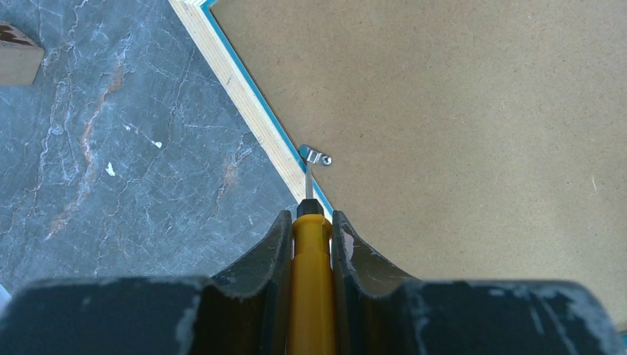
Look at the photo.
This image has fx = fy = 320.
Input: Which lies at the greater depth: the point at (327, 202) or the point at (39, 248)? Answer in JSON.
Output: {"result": "point at (39, 248)"}
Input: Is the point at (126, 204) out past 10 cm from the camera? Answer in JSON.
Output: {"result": true}
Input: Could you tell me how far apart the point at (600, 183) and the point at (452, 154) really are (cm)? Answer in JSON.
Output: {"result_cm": 8.3}
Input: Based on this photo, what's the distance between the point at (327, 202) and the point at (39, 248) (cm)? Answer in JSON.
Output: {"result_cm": 26.0}
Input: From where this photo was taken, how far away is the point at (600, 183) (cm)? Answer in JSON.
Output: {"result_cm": 17.9}
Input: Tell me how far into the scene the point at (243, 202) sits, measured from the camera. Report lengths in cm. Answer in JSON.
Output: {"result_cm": 23.0}
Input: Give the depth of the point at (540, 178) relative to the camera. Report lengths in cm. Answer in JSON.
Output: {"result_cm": 18.3}
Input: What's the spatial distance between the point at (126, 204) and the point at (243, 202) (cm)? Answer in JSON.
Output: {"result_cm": 9.7}
